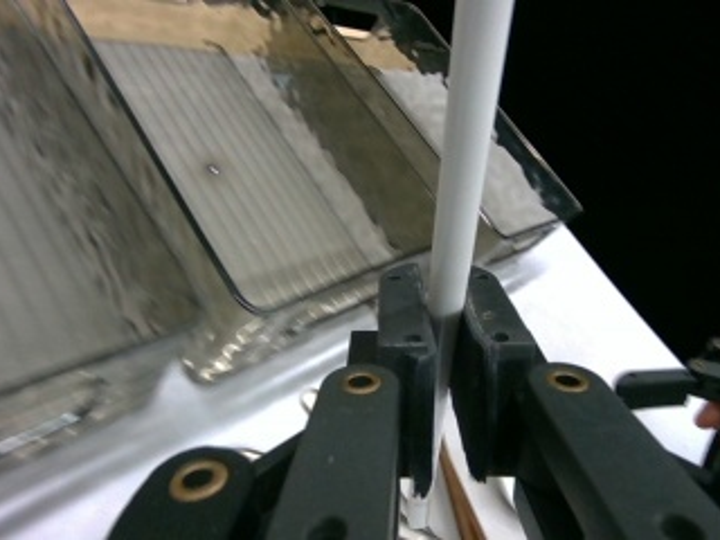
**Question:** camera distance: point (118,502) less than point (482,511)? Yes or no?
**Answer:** Yes.

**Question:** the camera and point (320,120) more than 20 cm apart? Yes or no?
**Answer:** Yes.

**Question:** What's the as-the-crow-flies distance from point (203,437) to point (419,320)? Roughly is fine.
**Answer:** Approximately 18 cm.

